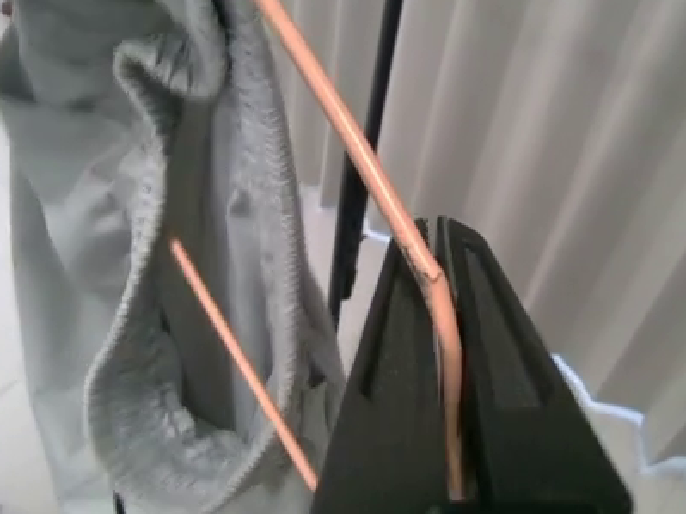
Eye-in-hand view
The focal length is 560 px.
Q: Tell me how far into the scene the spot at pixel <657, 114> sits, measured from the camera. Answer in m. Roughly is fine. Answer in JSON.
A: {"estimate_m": 1.02}
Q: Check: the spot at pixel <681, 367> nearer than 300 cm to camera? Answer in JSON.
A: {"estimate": true}
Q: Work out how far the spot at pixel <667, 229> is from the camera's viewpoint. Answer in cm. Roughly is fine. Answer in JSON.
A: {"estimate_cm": 109}
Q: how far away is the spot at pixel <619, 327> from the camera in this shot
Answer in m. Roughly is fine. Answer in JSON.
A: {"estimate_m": 1.26}
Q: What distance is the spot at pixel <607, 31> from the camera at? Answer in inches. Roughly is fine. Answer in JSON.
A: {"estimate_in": 40}
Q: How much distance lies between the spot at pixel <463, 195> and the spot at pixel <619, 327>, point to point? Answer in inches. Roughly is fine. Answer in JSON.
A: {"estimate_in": 21}
